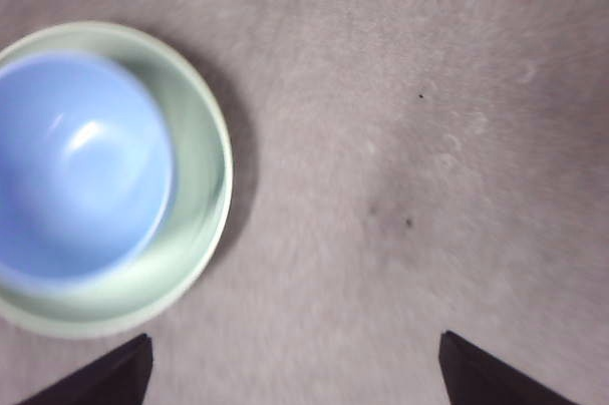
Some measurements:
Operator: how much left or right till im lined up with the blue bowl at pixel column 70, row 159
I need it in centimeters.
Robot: About 15 cm left.
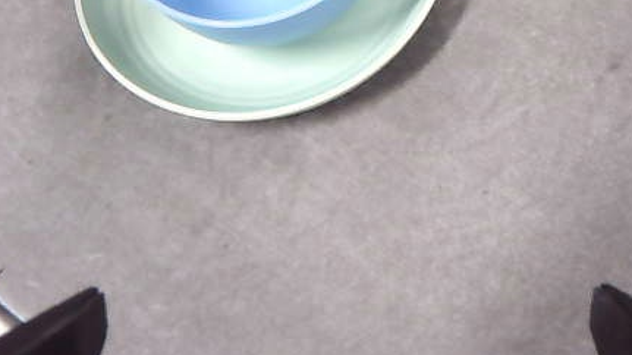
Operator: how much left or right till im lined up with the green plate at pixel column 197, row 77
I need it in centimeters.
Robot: About 8 cm left.
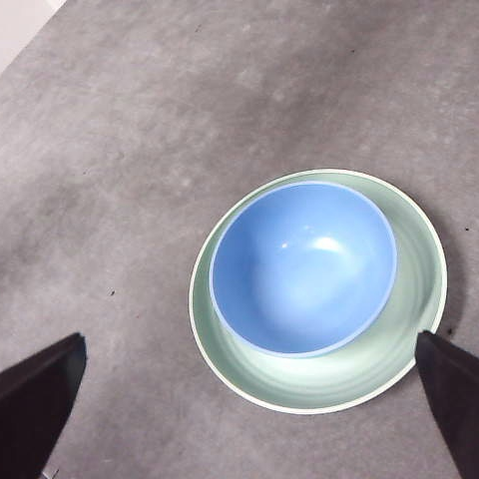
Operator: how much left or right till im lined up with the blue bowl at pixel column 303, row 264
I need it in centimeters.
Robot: About 4 cm right.
